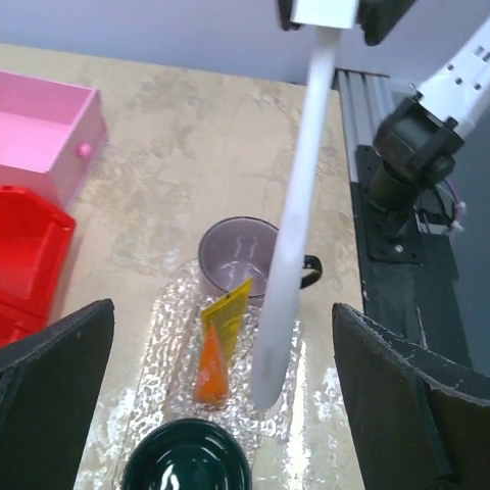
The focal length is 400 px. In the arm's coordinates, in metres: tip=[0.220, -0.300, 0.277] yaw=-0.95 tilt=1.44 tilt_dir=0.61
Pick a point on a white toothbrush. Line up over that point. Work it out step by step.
White toothbrush: pixel (272, 351)
Spot straight below the gripper: (212, 435)
Error right in the image ≈ 0.018 m
Error up in the image ≈ -0.015 m (as if seen from straight overhead; perspective puts the point's pixel above the landing spot)
Image right, in the arm's axes = (cos(yaw), sin(yaw)) = (cos(-0.95), sin(-0.95)) = (0.582, -0.813)
Image up, in the arm's axes = (-sin(yaw), cos(yaw)) = (0.813, 0.582)
Move = error right × image right + error up × image up = 0.018 × (0.582, -0.813) + (-0.015) × (0.813, 0.582) = (-0.002, -0.023) m
Target = tip + move = (0.220, -0.300) + (-0.002, -0.023) = (0.218, -0.323) m
Length of the move = √((-0.002)² + (-0.023)²) = 0.023 m
Lined up to begin with (within 0.02 m)? 0.023 ≥ 0.02, so no
